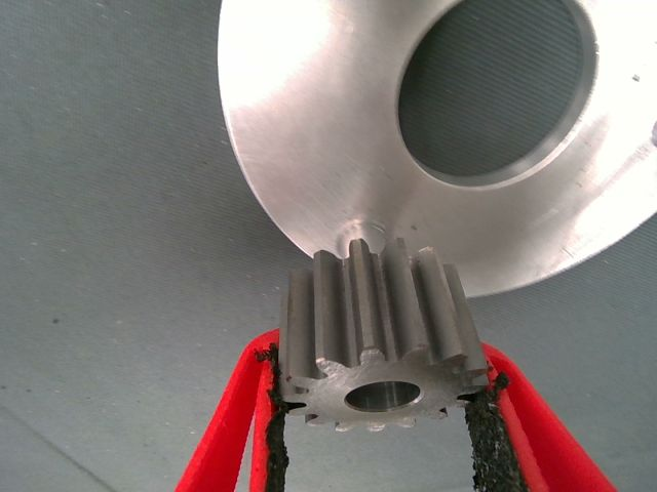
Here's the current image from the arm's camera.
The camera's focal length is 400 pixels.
Prompt: What depth would a depth sensor at the camera report for pixel (111,207)? I need it in centimetres. No need to be exact. Format: JSON
Response: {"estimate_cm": 12}

Prompt: Is pixel (531,222) more in the foreground than the planetary gear at pixel (379,338)? Format: JSON
Response: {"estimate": false}

Prompt: Calculate the distance from pixel (565,218) to the planetary gear at pixel (379,338). I need it in centimetres. No need to be exact. Format: JSON
Response: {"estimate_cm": 9}

Prompt: Tell me the distance from the viewpoint to pixel (600,123). I need it in centimetres. No need to be exact. Format: JSON
Response: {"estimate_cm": 11}

Prompt: Which one is deeper in the image, pixel (565,218) or pixel (287,317)? Format: JSON
Response: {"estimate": "pixel (565,218)"}

Prompt: How far is pixel (111,207) away from pixel (531,222)? I need it in centimetres. No need to be exact. Format: JSON
Response: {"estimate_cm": 13}

